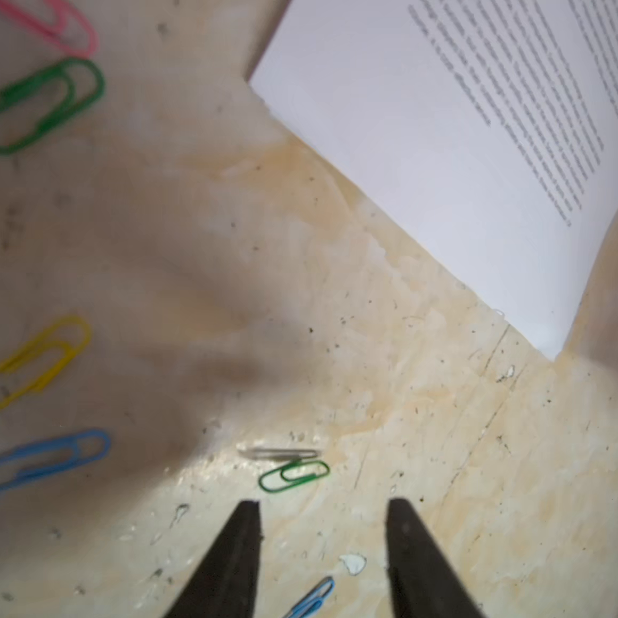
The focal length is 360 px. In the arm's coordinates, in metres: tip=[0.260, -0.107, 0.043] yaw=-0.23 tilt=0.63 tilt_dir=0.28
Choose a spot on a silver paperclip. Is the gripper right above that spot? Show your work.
Silver paperclip: at (278, 453)
Where the gripper would land: (268, 458)
Gap right in the picture ≈ 0.003 m
Gap up in the picture ≈ 0.001 m
Picture right, in the arm's axes = (cos(yaw), sin(yaw)) = (cos(-0.23), sin(-0.23)) = (0.974, -0.228)
Picture up, in the arm's axes = (-sin(yaw), cos(yaw)) = (0.228, 0.974)
Move = gap right × picture right + gap up × picture up = 0.003 × (0.974, -0.228) + 0.001 × (0.228, 0.974) = (0.003, 0.000) m
Target = tip + move = (0.260, -0.107) + (0.003, 0.000) = (0.263, -0.107) m
Length of the move = √(0.003² + 0.000²) = 0.003 m
Lined up (within 0.02 m)? 0.003 < 0.02, so yes
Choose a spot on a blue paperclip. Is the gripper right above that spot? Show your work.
Blue paperclip: at (309, 601)
Where the gripper would land: (268, 458)
Gap right in the picture ≈ 0.016 m
Gap up in the picture ≈ -0.066 m
Picture right, in the arm's axes = (cos(yaw), sin(yaw)) = (cos(-0.23), sin(-0.23)) = (0.974, -0.228)
Picture up, in the arm's axes = (-sin(yaw), cos(yaw)) = (0.228, 0.974)
Move = gap right × picture right + gap up × picture up = 0.016 × (0.974, -0.228) + (-0.066) × (0.228, 0.974) = (0.001, -0.068) m
Target = tip + move = (0.260, -0.107) + (0.001, -0.068) = (0.261, -0.175) m
Length of the move = √(0.001² + (-0.068)²) = 0.068 m
Lined up (within 0.02 m)? 0.068 ≥ 0.02, so no
